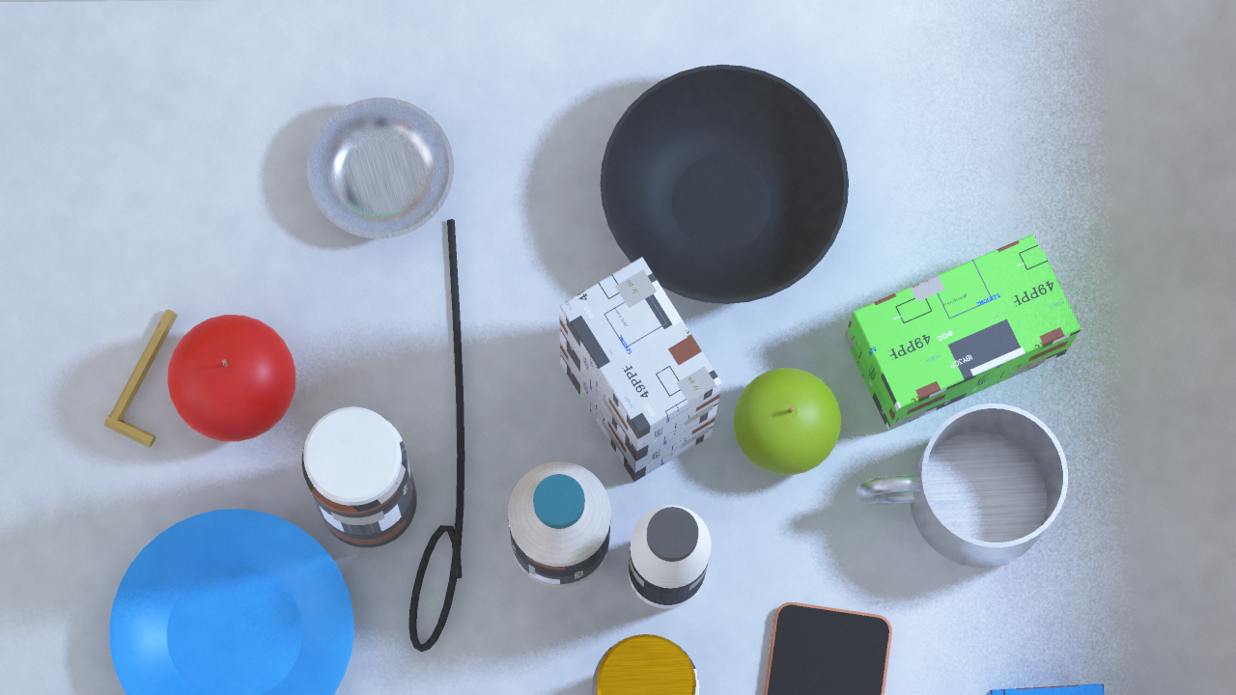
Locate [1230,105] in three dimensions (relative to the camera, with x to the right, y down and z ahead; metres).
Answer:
(0.392, -0.155, 2.106)

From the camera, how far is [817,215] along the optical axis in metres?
2.063

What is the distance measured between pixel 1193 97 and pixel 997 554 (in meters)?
0.338

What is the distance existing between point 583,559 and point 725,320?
0.207m

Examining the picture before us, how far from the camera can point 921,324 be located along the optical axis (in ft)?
6.559

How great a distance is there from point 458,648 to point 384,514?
124 mm

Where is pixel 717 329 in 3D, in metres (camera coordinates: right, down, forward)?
(0.063, -0.011, 2.069)

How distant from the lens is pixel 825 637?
2.018 meters

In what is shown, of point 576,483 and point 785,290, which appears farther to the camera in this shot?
point 785,290

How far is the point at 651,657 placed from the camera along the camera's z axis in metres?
1.890

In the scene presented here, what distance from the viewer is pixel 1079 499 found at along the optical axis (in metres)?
2.047

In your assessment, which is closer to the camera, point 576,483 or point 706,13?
point 576,483

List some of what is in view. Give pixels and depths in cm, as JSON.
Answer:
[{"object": "hex key", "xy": [135, 382], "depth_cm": 205.0}, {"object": "box", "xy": [961, 331], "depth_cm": 199.9}]

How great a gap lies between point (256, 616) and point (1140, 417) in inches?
22.19

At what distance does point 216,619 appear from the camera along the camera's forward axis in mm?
2020

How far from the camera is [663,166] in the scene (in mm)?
2086

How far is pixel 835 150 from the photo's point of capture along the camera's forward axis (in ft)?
6.721
